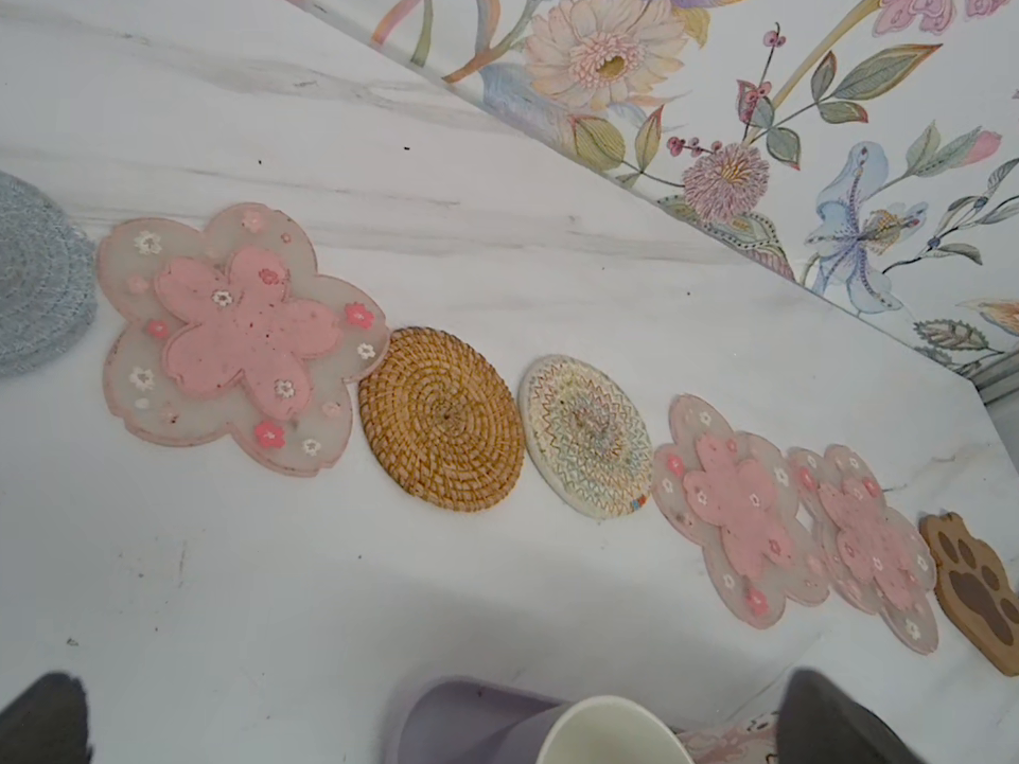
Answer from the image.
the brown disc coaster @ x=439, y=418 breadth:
10.1 cm.
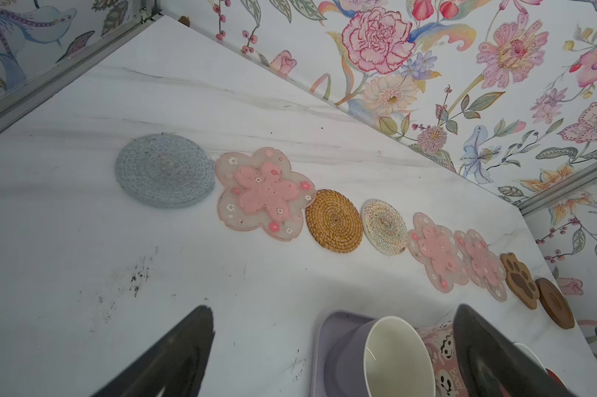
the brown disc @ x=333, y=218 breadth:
10.0 cm.
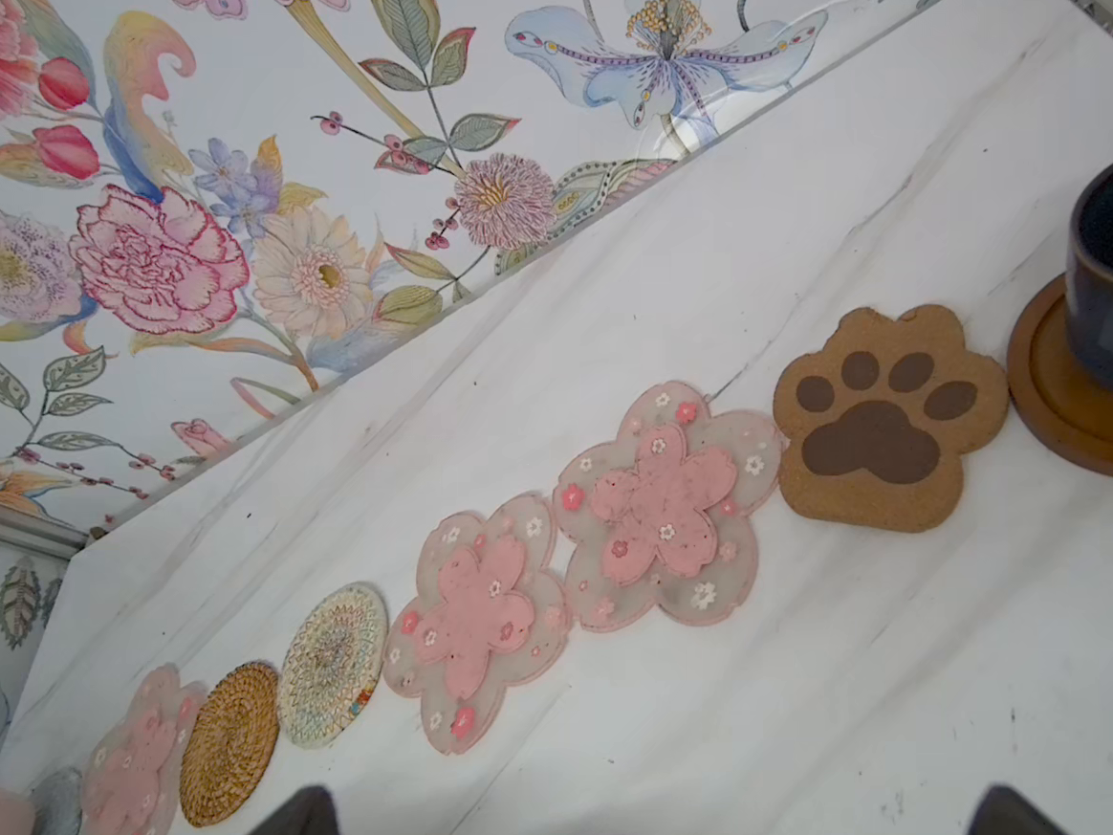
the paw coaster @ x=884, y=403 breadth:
11.3 cm.
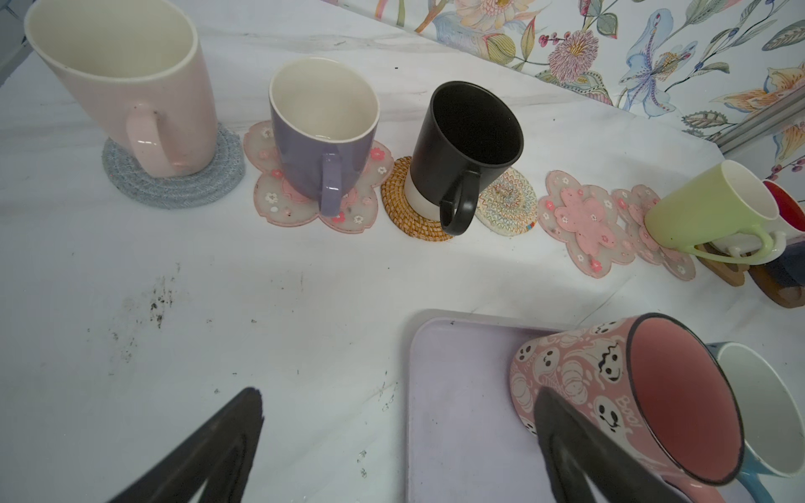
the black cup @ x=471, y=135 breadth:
7.3 cm.
